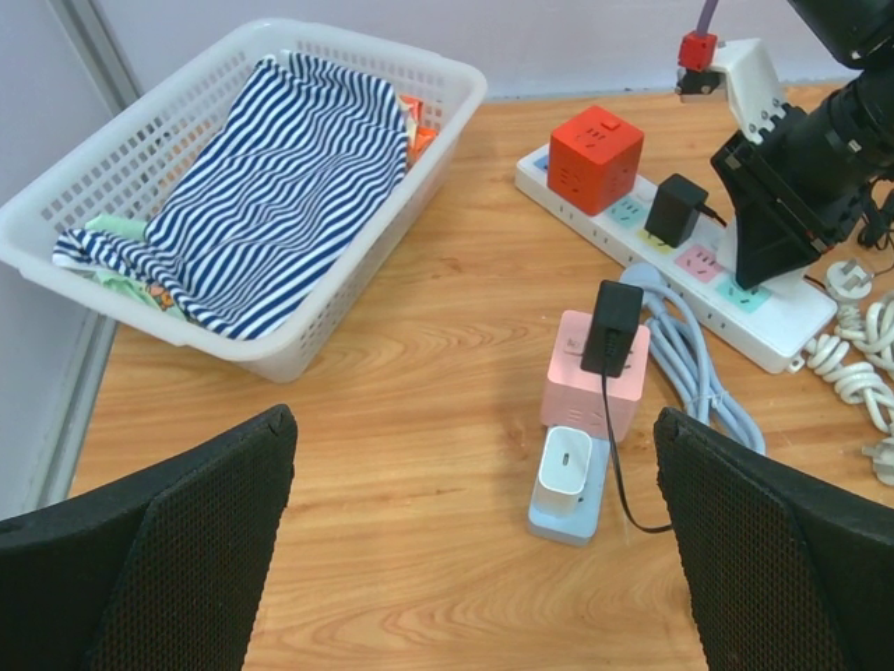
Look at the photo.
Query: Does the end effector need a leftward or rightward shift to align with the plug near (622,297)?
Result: It's right for the plug near (622,297).
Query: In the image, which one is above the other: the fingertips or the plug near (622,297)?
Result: In the image, the plug near (622,297) is above the fingertips.
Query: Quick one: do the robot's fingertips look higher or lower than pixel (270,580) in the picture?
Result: The robot's fingertips are higher in the picture.
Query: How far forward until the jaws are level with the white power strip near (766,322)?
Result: I'd say 23.6 cm.
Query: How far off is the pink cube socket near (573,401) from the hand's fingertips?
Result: 24.6 cm in a straight line.
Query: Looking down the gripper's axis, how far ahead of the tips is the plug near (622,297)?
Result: 16.4 cm ahead.
